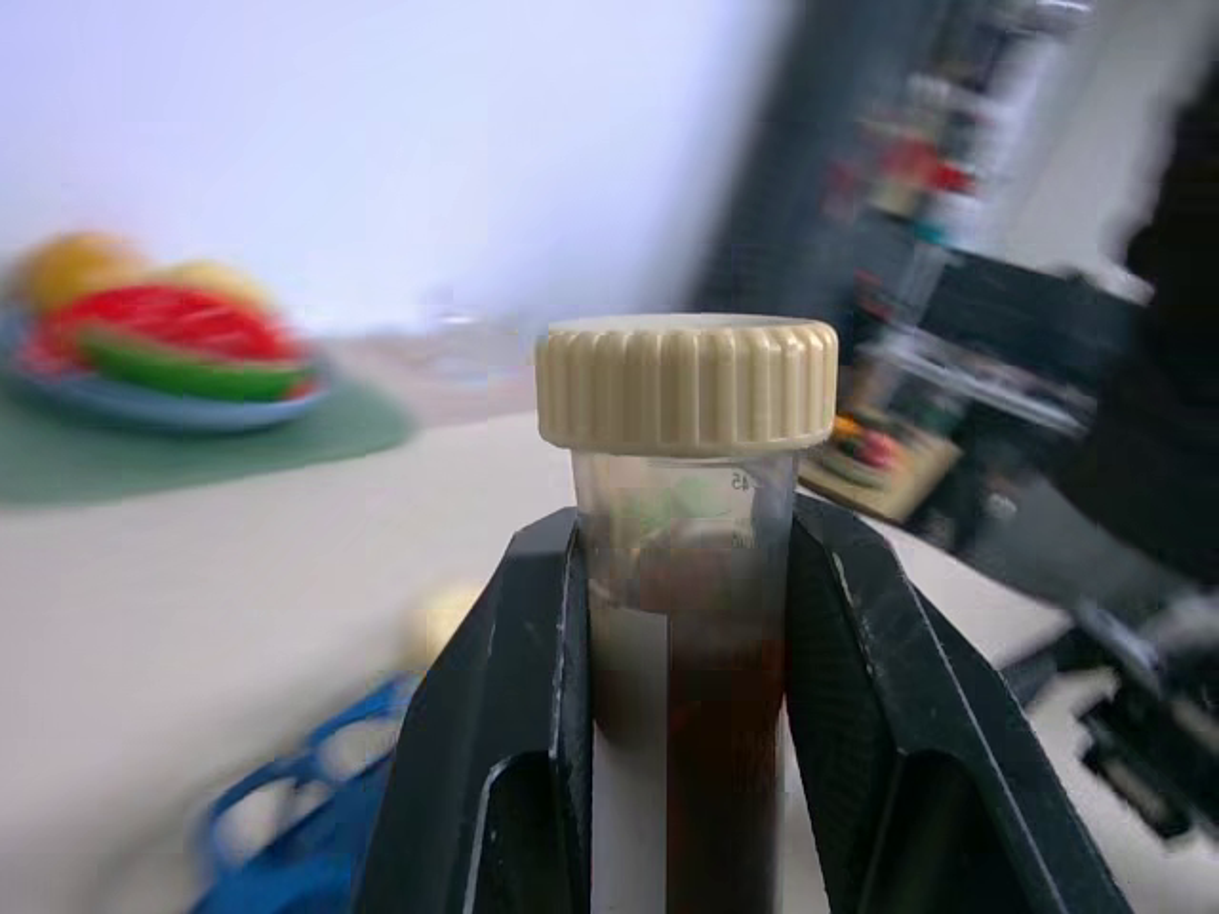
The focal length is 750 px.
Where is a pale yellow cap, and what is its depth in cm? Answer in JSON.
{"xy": [661, 385], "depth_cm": 7.3}
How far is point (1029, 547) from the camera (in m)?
0.93
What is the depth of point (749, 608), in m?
0.08
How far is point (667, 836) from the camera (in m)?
0.08
